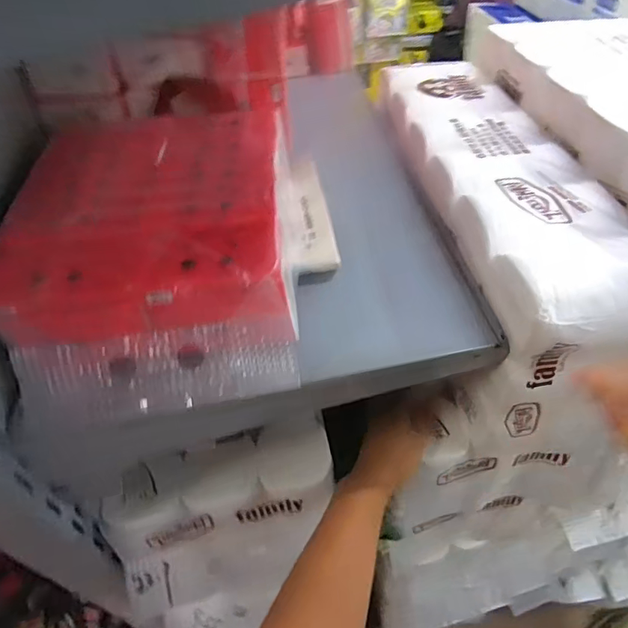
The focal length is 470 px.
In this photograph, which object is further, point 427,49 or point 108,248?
point 427,49

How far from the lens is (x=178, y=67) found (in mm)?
487

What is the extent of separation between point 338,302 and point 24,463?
10.84 inches

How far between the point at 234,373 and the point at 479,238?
0.790 feet

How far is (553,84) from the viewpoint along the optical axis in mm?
506

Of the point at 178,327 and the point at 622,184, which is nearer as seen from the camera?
the point at 178,327

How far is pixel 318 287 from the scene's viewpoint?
16.73 inches

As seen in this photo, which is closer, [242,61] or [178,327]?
[178,327]

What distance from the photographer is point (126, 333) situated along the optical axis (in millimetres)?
354

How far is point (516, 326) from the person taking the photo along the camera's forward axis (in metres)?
0.37

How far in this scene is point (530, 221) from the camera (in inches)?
15.71

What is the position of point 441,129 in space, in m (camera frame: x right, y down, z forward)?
(0.145, -0.209, 0.522)

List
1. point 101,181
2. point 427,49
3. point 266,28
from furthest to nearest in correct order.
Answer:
point 427,49, point 266,28, point 101,181

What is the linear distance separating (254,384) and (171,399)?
0.207 feet

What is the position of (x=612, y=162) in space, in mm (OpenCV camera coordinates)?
(284, -145, 422)

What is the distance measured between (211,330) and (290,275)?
9.8cm

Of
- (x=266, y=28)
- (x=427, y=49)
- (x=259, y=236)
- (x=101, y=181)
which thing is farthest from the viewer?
(x=427, y=49)

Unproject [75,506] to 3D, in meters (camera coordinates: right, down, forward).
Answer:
(-0.219, 0.179, 0.459)

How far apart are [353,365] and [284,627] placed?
0.660 ft

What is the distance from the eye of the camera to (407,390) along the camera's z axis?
54.4cm

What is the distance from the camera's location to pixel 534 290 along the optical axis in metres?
0.35

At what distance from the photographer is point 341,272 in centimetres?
43.8

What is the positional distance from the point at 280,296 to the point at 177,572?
376mm
